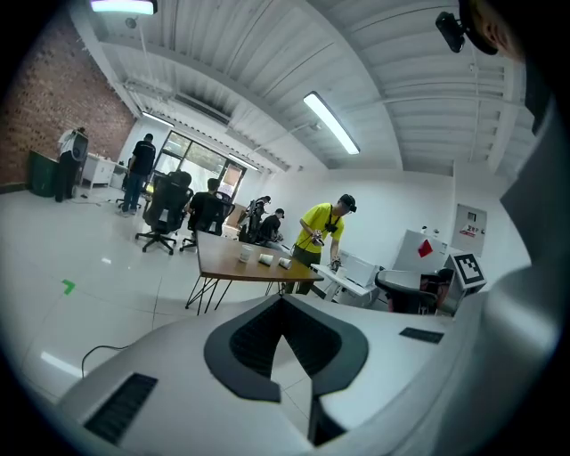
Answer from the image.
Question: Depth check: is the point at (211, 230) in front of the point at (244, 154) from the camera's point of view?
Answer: yes

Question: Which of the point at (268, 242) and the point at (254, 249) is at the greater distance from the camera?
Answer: the point at (268, 242)

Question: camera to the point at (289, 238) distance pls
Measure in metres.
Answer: 3.5 m

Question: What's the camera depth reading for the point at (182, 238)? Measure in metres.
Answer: 2.3 m

